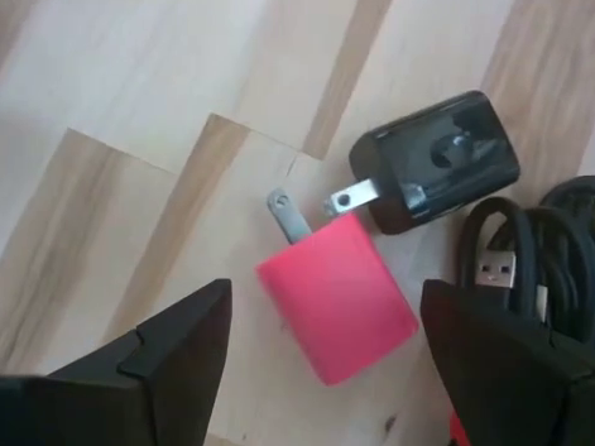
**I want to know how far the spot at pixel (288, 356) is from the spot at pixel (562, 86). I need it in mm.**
About 146 mm

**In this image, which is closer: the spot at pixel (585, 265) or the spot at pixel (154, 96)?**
The spot at pixel (585, 265)

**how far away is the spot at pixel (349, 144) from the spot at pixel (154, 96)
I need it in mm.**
About 73 mm

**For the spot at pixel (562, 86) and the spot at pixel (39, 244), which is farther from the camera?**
The spot at pixel (562, 86)

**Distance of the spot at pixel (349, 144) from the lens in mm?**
About 151 mm

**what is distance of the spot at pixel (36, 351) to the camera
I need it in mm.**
About 134 mm

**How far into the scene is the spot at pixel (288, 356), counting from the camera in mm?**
About 140 mm

